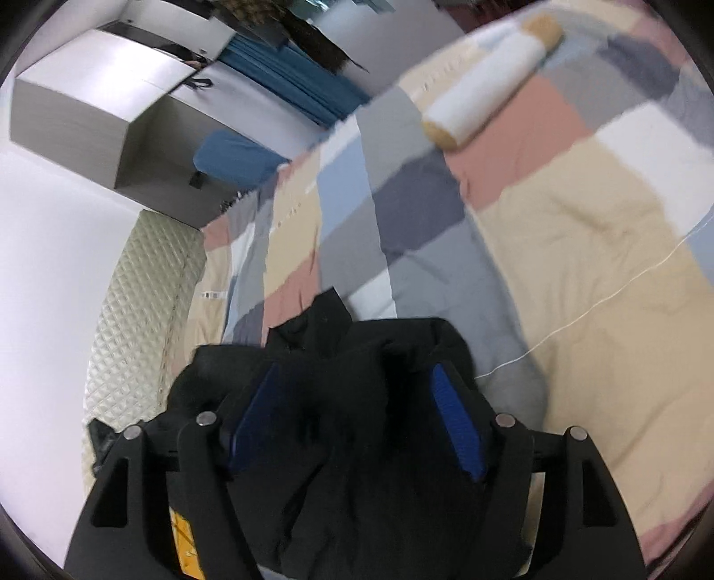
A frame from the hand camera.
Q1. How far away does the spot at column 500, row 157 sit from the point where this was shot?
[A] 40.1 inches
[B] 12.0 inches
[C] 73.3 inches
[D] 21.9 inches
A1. B

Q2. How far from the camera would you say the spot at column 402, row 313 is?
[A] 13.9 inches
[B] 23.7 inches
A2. A

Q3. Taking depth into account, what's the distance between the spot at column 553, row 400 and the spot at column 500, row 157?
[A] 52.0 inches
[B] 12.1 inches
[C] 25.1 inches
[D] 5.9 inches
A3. B

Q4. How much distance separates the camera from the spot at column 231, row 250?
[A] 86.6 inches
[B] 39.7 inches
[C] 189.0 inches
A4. B

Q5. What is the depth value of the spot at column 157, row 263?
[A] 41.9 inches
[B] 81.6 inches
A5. A

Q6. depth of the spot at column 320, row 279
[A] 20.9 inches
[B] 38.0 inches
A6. A

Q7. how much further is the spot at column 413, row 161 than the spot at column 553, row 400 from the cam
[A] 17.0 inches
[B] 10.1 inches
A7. B

